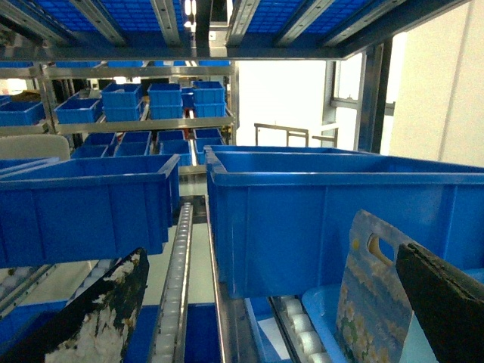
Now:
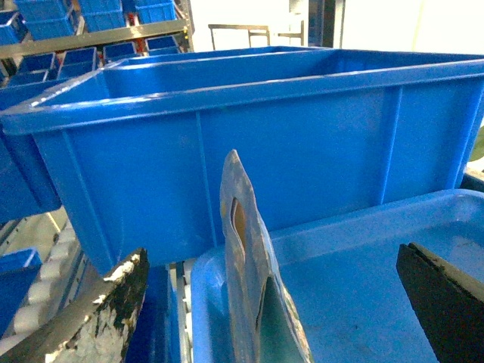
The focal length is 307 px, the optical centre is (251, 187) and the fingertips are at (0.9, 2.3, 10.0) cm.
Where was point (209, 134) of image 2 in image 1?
[330, 202]
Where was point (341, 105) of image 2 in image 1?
[414, 193]
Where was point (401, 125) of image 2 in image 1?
[454, 213]
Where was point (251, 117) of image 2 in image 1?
[358, 194]
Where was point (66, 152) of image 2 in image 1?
[245, 201]
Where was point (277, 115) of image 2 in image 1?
[374, 195]
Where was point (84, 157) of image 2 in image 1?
[253, 206]
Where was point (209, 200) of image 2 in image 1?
[320, 249]
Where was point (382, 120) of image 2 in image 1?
[441, 208]
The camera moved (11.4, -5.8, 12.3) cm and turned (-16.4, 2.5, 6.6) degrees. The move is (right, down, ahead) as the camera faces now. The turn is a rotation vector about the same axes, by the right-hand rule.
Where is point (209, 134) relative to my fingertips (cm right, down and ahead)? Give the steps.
In image 1: (330, 202)
Lens distortion: small
Without the rotation = (330, 202) rotated by (16.4, -2.5, -6.6) degrees = (314, 104)
Disparity in x = 314 - 209 = 105 px
Pixels from centre = 314 - 251 = 63 px
Depth = (focal length · move right - pixels from centre · move ahead) / disparity = (307 · 11.4 - 63 · 12.3) / 105 = (3499.8 - 774.9) / 105 = 2724.9 / 105 = 26.0 cm
Right of the camera = (x - centre x) · depth / focal length = (209 - 251) · 26.0 / 307 = -3.6 cm
Down from the camera = (y - centre y) · depth / focal length = (134 - 187) · 26.0 / 307 = -4.5 cm
Offset = (right, down, depth) - fingertips = (-3.6, -4.5, 26.0) - (0.9, 2.3, 10.0) = (-4.5, -6.8, 16.0) cm
Would closing now pinch that exact spot? no
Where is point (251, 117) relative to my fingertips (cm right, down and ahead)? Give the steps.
In image 1: (358, 194)
Lens distortion: small
Without the rotation = (358, 194) rotated by (16.4, -2.5, -6.6) degrees = (342, 93)
Disparity in x = 342 - 251 = 91 px
Pixels from centre = 342 - 251 = 91 px
Depth = (focal length · move right - pixels from centre · move ahead) / disparity = (307 · 11.4 - 91 · 12.3) / 91 = (3499.8 - 1119.3) / 91 = 2380.5 / 91 = 26.2 cm
Right of the camera = (x - centre x) · depth / focal length = (251 - 251) · 26.2 / 307 = 0.0 cm
Down from the camera = (y - centre y) · depth / focal length = (117 - 187) · 26.2 / 307 = -6.0 cm
Offset = (right, down, depth) - fingertips = (0.0, -6.0, 26.2) - (0.9, 2.3, 10.0) = (-0.9, -8.3, 16.2) cm
Would closing now pinch that exact spot? no
